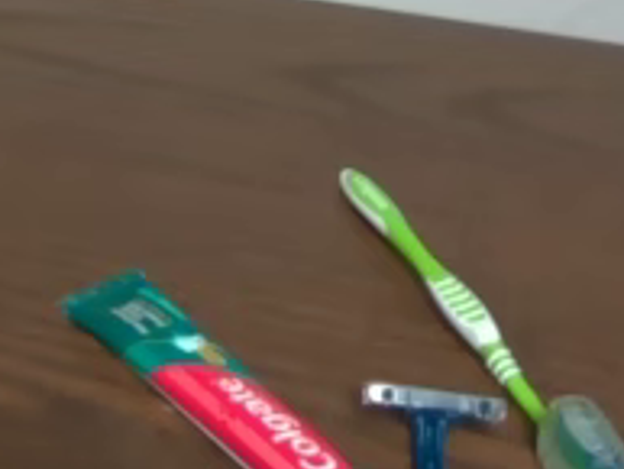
**Question:** I want to know how far the spot at (134, 412) is from the camera. Answer in millimeters.
**Answer:** 332

**Question:** I want to know how far the spot at (118, 289) is from the camera. Answer in millimeters.
**Answer:** 363

**Question:** I want to know how far the spot at (318, 396) is from the camera. Answer in millimeters.
**Answer:** 352

**Question:** I want to know how far the spot at (218, 405) is from the camera. Answer in millimeters.
**Answer:** 319

**Question:** I want to know how far the spot at (354, 147) is from the camera. Answer in millimeters.
**Answer:** 487

